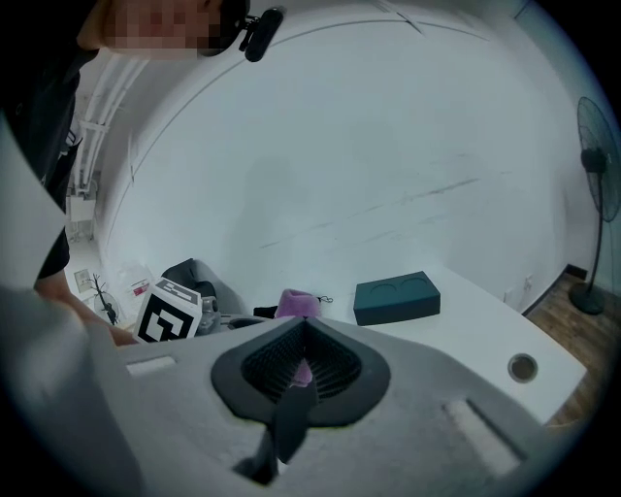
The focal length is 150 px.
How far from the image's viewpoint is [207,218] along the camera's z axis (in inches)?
26.07

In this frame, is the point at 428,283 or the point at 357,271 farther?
the point at 357,271

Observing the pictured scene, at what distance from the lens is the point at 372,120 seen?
42.9 centimetres

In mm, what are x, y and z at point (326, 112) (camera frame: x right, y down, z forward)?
(75, -522, 455)

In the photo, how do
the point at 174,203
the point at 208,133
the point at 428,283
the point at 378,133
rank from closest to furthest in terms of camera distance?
the point at 428,283
the point at 378,133
the point at 208,133
the point at 174,203

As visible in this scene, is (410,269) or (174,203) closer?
(410,269)

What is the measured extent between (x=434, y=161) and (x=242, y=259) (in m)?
0.92

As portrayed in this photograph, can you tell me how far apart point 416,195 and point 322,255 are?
430 millimetres

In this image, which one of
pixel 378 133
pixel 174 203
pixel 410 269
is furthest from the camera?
pixel 174 203

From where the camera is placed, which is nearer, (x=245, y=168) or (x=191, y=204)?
(x=245, y=168)

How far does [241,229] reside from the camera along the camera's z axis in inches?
24.79

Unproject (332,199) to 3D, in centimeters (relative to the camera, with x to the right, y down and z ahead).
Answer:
(9.2, -17.1, 52.6)

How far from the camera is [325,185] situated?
520 millimetres

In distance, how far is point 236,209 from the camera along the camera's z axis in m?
0.61

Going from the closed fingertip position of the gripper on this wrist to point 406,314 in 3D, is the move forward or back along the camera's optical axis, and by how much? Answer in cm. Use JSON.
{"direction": "forward", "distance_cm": 22.8}

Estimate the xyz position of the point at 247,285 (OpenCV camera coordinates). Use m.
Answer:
(-0.295, 0.200, 0.686)

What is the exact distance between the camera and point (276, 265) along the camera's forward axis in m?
0.63

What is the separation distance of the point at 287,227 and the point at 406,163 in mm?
519

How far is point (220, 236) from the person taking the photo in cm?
66.3

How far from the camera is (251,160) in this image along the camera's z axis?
0.56 meters

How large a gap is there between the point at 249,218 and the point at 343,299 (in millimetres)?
524

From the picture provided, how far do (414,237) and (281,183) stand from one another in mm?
557

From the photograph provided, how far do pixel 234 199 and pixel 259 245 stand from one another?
0.785 ft

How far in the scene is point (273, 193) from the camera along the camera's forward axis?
1.857ft

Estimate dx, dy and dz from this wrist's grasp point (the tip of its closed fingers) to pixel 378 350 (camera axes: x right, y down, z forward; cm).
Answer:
(4.0, -0.5, -5.2)

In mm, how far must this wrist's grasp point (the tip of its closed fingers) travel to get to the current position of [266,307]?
621

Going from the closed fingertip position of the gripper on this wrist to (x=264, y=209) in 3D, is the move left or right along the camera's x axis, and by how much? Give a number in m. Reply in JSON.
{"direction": "left", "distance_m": 0.172}
